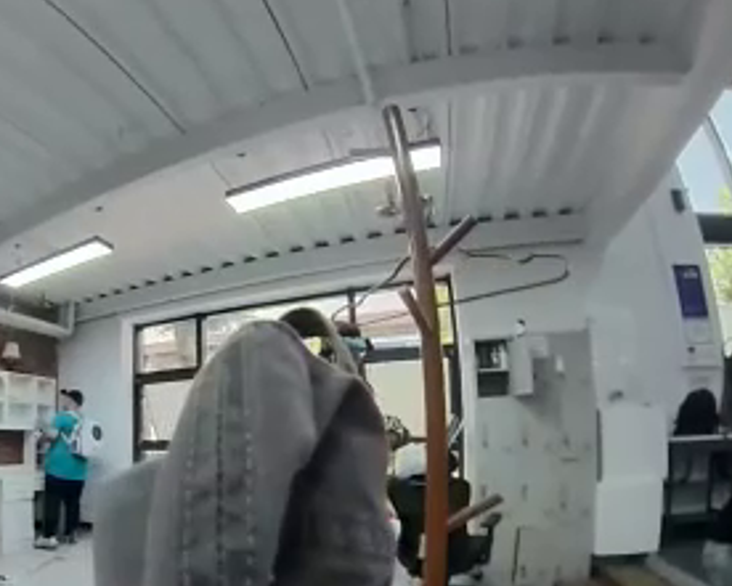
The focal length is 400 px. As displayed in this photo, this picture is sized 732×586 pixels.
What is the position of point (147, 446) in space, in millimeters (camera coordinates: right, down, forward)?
(-2343, 1676, 3757)

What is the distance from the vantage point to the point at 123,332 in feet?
12.89

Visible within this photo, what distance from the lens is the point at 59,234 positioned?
2.67m

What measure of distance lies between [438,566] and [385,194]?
295.9cm

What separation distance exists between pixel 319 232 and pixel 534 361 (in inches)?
77.56

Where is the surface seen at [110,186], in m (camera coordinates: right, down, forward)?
(-1.454, -0.735, 2.134)

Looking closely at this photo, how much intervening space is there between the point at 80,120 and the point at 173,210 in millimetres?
1113

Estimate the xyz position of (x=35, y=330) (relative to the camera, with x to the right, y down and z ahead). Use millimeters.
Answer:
(-3599, 228, 3466)

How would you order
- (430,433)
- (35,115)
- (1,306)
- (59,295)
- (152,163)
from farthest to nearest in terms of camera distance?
(59,295)
(1,306)
(152,163)
(35,115)
(430,433)

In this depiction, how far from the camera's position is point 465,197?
11.390ft

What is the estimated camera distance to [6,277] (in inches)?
91.50

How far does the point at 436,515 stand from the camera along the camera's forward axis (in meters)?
0.56

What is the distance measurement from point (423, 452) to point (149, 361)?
11.026 feet

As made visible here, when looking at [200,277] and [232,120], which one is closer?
[232,120]

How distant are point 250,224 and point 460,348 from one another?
6.816ft

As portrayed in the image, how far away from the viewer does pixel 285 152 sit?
2.59 metres

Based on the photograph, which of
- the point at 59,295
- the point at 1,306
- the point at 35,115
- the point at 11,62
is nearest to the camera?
the point at 11,62

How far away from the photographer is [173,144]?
7.049 ft

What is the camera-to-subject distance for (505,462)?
2.80 meters

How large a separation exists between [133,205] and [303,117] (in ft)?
4.82

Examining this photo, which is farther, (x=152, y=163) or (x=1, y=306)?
(x=1, y=306)

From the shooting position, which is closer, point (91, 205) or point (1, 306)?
point (91, 205)

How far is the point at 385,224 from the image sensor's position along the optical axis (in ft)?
12.20
